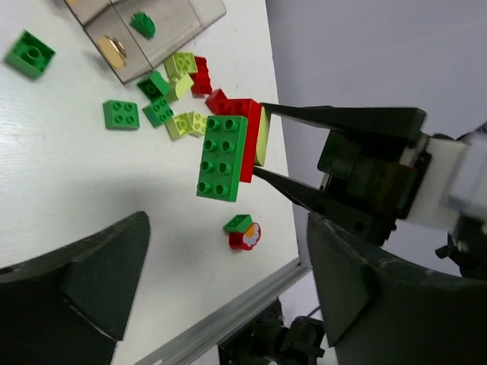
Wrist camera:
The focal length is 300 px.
### Which way should the gripper drift, left or right, to steer clear of the small dark green lego @ <29, 56>?
Right

### The arm must reach the long green brick @ <224, 144>, starting from the small dark green lego @ <29, 56>; which direction across the image is that, right or left?
Right

